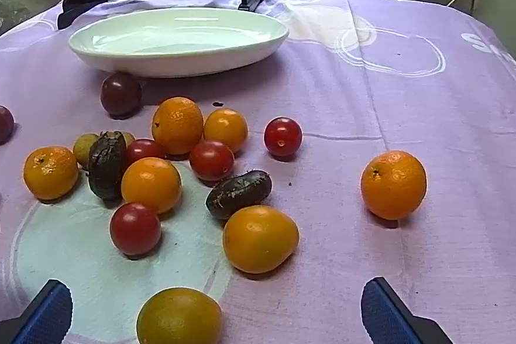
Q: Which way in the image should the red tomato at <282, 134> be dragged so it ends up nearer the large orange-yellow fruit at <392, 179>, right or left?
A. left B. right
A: B
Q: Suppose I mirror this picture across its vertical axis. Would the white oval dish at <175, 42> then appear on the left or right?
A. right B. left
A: A
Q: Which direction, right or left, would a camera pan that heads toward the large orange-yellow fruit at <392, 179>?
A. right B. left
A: A
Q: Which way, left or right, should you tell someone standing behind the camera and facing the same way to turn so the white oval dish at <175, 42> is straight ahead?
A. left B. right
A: A
